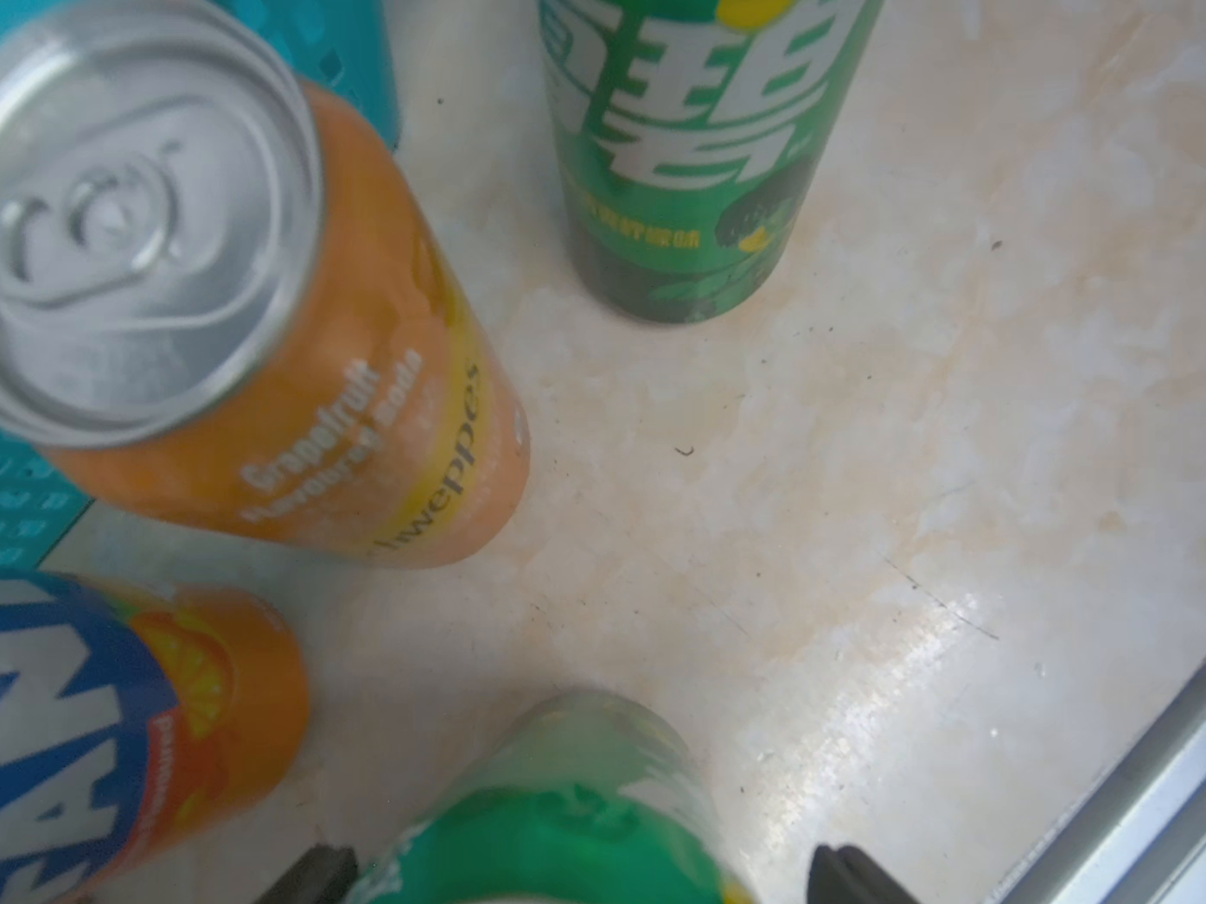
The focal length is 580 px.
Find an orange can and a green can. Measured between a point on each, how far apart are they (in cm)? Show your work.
Orange can: pixel (186, 296), depth: about 6.3 cm
Green can: pixel (698, 79), depth: about 9.0 cm
Gap across the image: about 7.5 cm
Depth gap = 9.0 - 6.3 = 2.7 cm
Total distance = sqrt(gap across the image^2 + depth gap^2) = sqrt(7.5^2 + 2.7^2) = 8.0 cm
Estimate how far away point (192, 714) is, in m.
0.125
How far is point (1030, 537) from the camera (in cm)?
15.9
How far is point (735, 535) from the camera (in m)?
0.166
